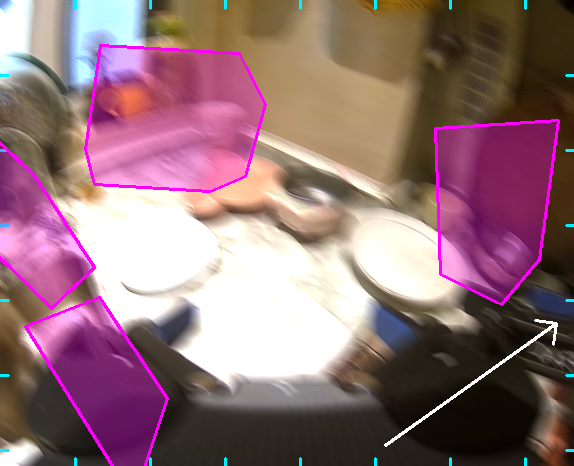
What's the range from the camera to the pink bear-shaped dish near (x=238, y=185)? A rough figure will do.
About 538 millimeters.
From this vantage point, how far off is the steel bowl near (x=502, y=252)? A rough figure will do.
Roughly 428 millimeters from the viewpoint.
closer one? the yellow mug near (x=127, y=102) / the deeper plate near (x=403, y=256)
Looks like the deeper plate.
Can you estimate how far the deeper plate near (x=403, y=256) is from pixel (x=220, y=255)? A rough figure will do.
I'd say 283 millimeters.
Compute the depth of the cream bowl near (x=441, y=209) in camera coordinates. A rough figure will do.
I'd estimate 446 millimeters.
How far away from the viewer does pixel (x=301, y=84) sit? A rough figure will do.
I'd estimate 473 millimeters.
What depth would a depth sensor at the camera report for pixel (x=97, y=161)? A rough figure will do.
472 millimeters or so.
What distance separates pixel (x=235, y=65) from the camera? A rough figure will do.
Maybe 570 millimeters.
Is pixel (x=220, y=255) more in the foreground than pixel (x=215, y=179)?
yes
